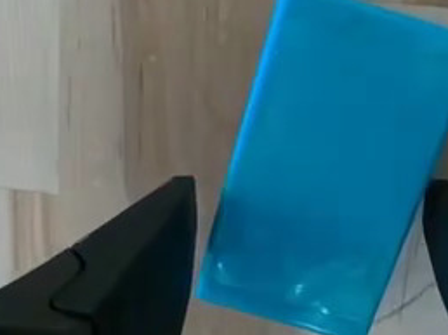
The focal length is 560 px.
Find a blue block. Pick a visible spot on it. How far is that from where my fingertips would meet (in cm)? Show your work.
Where the fingertips would meet: at (310, 214), depth ≈ 11.0 cm
Blue block: at (365, 68), depth ≈ 9.1 cm
Ahead = object depth - fingertip depth = 9.1 - 11.0 = -1.9 cm
Right of the fingertips ≈ 0.7 cm
Down from the fingertips ≈ -2.7 cm
Distance = √(ahead² + right² + down²) = √((-1.9)² + 0.7² + (-2.7)²) = 3.4 cm
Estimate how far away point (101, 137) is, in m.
0.12
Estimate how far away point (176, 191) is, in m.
0.10
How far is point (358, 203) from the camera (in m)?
0.10
